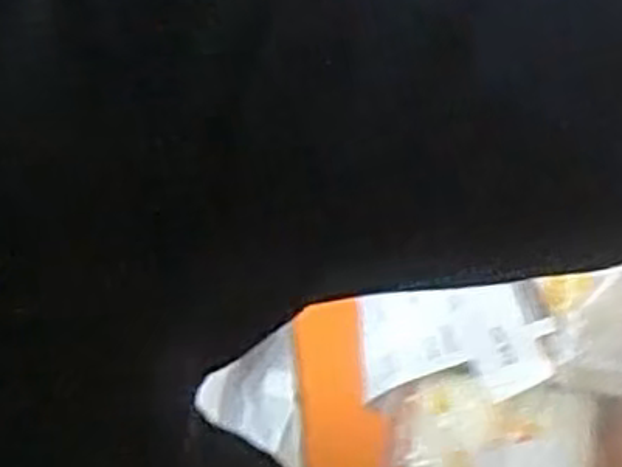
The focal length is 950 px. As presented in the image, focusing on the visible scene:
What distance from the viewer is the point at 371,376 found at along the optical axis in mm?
601

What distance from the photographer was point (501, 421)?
0.570m

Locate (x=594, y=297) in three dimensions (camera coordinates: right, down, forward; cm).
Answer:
(17.0, 3.9, 56.2)

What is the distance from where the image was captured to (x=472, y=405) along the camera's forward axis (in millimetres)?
573

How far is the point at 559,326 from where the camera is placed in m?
0.568

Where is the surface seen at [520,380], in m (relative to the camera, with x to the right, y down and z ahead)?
(0.125, 0.088, 0.569)

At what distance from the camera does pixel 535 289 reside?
56.8 cm

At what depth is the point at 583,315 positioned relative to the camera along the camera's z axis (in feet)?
1.845

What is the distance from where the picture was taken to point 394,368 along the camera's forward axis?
0.594 m

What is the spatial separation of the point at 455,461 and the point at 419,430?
0.027 meters

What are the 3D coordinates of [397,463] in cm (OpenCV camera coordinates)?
(5.3, 13.2, 57.2)

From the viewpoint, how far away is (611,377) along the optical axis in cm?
56.4

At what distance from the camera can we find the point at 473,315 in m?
0.573
